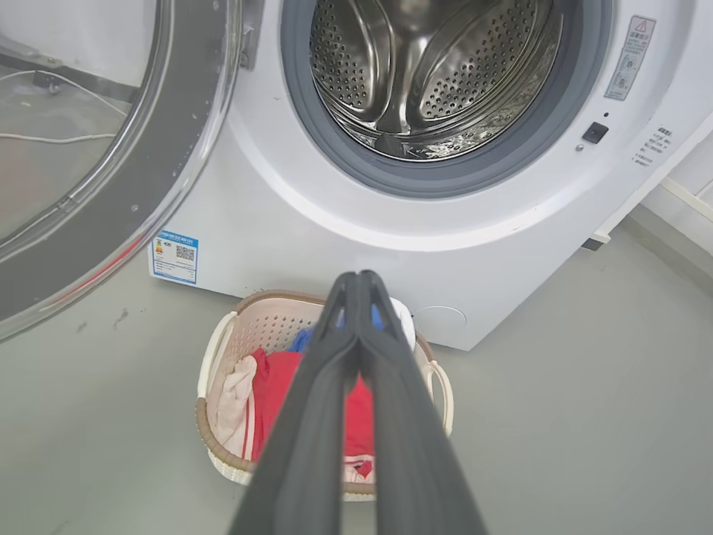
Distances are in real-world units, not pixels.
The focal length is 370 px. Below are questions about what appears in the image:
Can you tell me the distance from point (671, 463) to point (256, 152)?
40.20 inches

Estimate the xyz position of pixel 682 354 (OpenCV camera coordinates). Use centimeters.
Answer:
(97.1, 26.3, 101.8)

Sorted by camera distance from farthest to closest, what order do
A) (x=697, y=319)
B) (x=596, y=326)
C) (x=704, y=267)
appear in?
(x=704, y=267) → (x=697, y=319) → (x=596, y=326)

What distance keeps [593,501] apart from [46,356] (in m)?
0.914

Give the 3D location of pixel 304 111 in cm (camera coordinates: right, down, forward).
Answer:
(-6.0, -18.4, 42.7)

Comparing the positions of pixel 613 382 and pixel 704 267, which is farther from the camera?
pixel 704 267

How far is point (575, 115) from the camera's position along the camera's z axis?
406 mm

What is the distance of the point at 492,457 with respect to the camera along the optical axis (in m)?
0.627

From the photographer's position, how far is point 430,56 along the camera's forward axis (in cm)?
70.8

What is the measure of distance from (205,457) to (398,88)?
0.744 m

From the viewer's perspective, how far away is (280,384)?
506 mm

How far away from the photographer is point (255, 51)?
0.383m

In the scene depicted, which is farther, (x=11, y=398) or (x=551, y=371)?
(x=551, y=371)

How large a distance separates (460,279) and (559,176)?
20.7cm

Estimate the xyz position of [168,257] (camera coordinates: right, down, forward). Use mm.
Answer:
(-295, -16, 589)

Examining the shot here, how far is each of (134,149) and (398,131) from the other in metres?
0.636

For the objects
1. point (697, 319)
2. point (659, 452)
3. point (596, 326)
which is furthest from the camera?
point (697, 319)

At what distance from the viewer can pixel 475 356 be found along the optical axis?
0.771 meters

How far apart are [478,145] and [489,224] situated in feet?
0.377

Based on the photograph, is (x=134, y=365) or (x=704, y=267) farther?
(x=704, y=267)

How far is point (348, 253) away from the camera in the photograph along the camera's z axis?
0.554 m

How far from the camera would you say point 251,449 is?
48.8 centimetres

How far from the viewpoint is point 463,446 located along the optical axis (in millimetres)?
624
